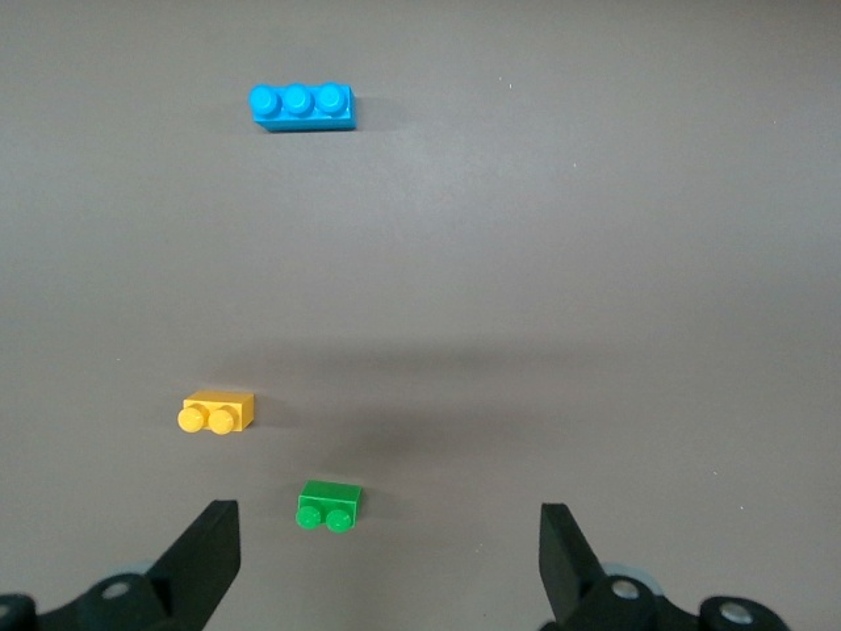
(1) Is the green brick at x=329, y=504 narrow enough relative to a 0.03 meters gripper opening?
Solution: No
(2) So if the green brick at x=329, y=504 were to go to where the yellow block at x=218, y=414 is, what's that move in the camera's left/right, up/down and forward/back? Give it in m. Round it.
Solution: Left 0.11 meters / up 0.10 meters / back 0.02 meters
